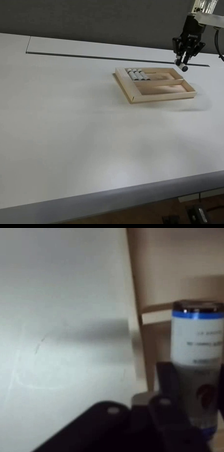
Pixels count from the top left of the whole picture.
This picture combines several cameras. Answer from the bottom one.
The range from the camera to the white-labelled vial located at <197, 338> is 0.158 metres.
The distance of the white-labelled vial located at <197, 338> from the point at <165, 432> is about 0.068 metres.
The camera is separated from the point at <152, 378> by 0.245 metres.
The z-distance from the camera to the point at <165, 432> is 0.100 metres.
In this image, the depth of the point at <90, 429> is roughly 0.109 metres.
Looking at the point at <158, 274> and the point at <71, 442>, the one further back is the point at <158, 274>.
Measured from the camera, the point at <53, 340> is 0.248 metres away.
